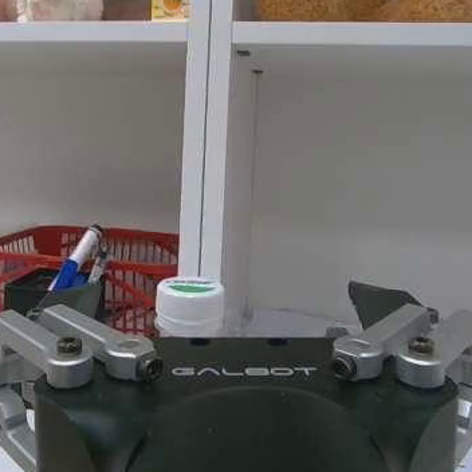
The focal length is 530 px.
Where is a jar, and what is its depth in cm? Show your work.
Location: (189, 306)
Opposite edges: (156, 306), (223, 306)
Apparent size = 223 - 156 = 67 px
Actual size: about 3.1 cm
Depth = focal length * actual size / apparent size = 530 * 3.1 / 67 = 24.5 cm
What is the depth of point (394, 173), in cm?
65.0
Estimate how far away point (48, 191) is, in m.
0.738
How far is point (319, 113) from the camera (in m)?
0.664
